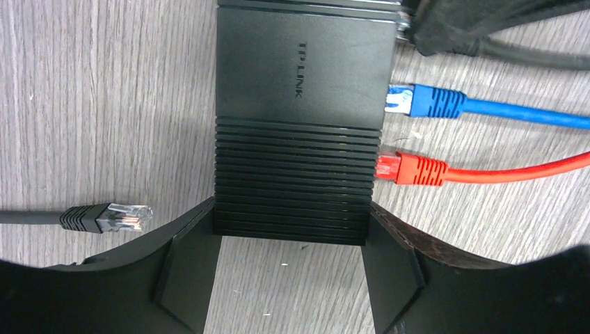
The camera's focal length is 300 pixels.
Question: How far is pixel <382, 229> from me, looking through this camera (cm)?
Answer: about 10.5 centimeters

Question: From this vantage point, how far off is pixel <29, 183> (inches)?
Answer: about 6.0 inches

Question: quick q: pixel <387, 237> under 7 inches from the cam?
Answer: yep

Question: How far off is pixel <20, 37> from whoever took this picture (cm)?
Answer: about 13.3 centimeters

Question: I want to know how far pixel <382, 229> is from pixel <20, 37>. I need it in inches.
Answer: about 6.9 inches

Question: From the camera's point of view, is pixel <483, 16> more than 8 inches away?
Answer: nope

